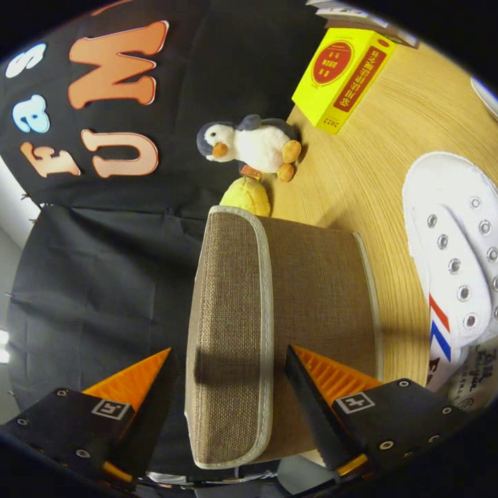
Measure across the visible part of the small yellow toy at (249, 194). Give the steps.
Actual span ≈ 10.0 cm
Endpoints: (227, 189), (268, 200)
Span in the image = √((268 − 227)² + (200 − 189)²) = 42 px
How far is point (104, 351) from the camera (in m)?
0.892
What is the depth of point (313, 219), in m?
0.344
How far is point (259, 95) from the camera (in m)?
0.458
